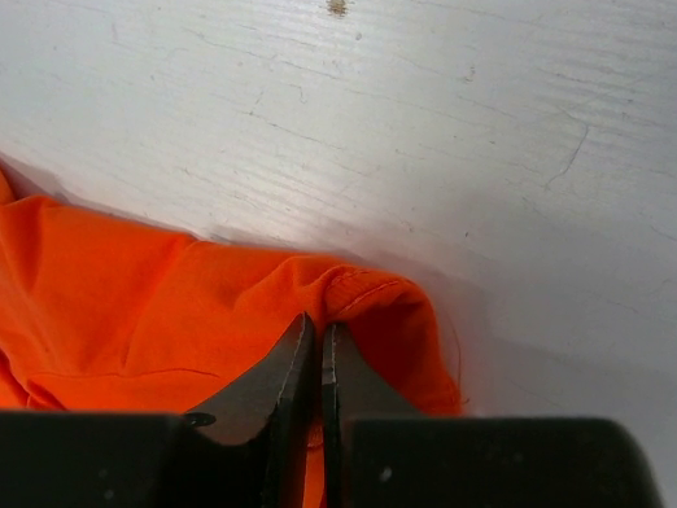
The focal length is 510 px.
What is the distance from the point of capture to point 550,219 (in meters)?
0.125

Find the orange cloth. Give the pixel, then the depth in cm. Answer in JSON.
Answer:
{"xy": [123, 288], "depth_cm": 21.1}

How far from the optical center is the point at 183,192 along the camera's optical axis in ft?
0.646

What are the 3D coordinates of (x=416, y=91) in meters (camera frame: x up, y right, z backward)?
(0.043, 0.021, -0.136)

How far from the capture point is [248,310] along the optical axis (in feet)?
0.553

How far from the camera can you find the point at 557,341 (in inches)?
5.15

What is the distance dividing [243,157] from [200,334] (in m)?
0.066

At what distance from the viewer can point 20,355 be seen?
286 mm

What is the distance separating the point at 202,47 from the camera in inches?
6.84

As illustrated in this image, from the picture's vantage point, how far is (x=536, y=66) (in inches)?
4.68

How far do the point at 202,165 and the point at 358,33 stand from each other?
0.077 metres

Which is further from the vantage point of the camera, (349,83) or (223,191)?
(223,191)

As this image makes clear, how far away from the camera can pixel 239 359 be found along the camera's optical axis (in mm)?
177

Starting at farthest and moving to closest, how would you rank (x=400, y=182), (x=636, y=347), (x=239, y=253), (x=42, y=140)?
(x=42, y=140), (x=239, y=253), (x=400, y=182), (x=636, y=347)

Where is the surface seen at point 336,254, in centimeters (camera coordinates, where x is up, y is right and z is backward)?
(0.0, -0.1, -16.4)

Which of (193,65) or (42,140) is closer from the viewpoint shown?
(193,65)

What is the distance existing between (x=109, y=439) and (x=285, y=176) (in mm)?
140

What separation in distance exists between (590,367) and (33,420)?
12.8 centimetres
